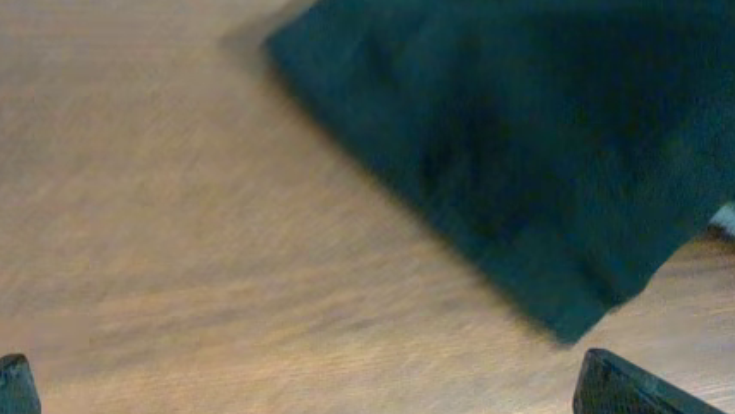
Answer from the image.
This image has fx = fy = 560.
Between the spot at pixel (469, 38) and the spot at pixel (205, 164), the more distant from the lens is the spot at pixel (469, 38).
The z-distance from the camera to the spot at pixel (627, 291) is thirty-three centimetres.
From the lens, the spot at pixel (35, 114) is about twenty-eight centimetres away.
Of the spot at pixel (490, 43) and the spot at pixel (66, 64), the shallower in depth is the spot at pixel (66, 64).
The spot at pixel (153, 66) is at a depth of thirty-one centimetres.
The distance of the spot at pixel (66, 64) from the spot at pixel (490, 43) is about twenty-five centimetres.
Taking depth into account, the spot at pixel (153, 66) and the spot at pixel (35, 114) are seven centimetres apart.
